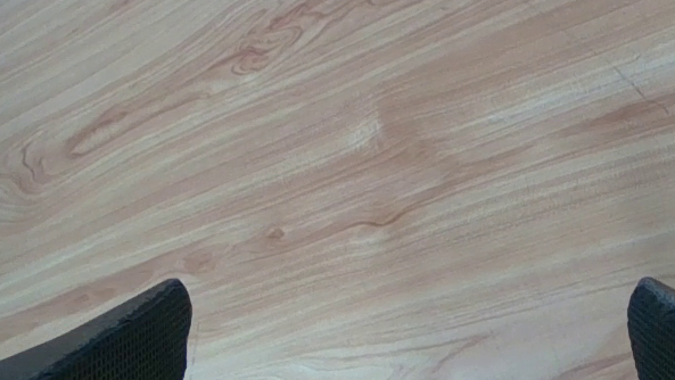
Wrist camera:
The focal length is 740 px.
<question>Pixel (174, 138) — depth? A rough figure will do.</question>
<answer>42 centimetres from the camera.</answer>
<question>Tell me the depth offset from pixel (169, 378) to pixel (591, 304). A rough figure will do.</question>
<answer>by 13 centimetres</answer>
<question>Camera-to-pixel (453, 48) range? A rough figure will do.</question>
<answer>Roughly 33 centimetres from the viewpoint.</answer>
